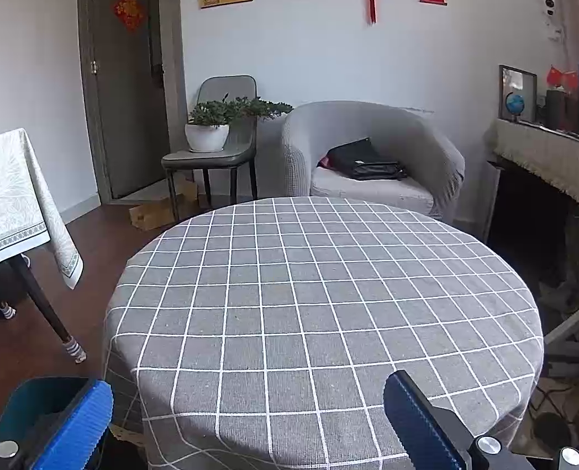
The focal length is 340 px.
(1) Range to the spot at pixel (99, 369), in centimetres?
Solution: Around 84.3 centimetres.
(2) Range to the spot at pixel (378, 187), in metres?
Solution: Around 1.259 metres.
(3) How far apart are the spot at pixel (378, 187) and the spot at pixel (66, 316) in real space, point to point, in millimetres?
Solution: Around 1298 millimetres.
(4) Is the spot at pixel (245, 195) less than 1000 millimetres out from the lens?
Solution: Nope.
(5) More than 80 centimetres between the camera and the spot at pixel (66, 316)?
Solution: Yep.
